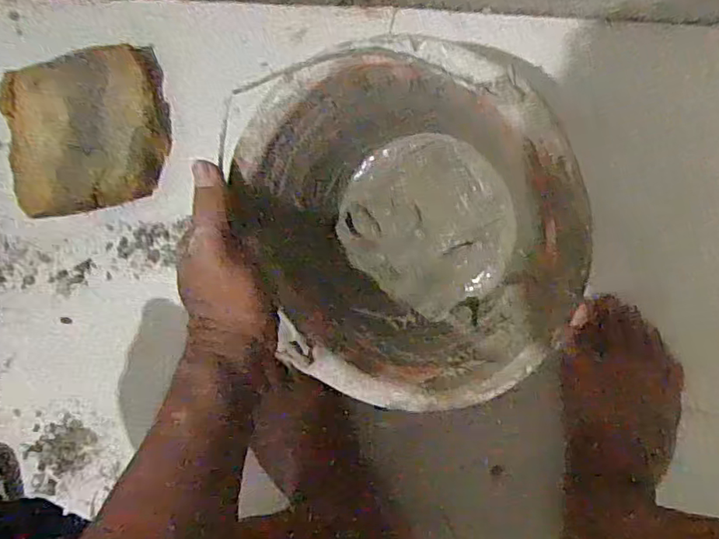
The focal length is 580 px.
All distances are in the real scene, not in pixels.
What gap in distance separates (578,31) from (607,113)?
7.8cm

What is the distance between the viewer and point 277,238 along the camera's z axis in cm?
44.5

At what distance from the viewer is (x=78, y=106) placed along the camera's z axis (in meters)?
0.563

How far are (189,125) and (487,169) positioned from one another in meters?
0.309

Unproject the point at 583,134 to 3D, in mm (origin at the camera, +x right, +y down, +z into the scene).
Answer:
(208, -126, 526)

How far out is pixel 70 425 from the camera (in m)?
0.643

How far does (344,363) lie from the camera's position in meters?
0.426

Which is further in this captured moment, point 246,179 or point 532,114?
point 246,179

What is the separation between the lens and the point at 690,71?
1.636 feet

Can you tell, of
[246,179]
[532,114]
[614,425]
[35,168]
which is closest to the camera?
[532,114]

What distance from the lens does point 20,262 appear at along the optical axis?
2.179 feet

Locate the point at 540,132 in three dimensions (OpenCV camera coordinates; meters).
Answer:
(0.118, -0.090, 0.370)

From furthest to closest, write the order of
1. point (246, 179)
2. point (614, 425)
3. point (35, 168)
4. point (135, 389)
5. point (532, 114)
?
1. point (135, 389)
2. point (35, 168)
3. point (614, 425)
4. point (246, 179)
5. point (532, 114)

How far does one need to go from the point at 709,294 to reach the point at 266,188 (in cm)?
41.5

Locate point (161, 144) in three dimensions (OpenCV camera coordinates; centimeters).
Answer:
(-19.7, -12.5, 59.0)

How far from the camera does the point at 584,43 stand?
508mm

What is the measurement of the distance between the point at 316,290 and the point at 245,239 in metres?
0.081

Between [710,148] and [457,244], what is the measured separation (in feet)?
0.817

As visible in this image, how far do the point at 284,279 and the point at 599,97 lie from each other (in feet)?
1.093

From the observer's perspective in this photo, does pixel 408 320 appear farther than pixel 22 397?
No

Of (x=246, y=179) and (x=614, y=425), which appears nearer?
(x=246, y=179)

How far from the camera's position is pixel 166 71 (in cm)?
59.1

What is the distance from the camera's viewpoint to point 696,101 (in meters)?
0.504
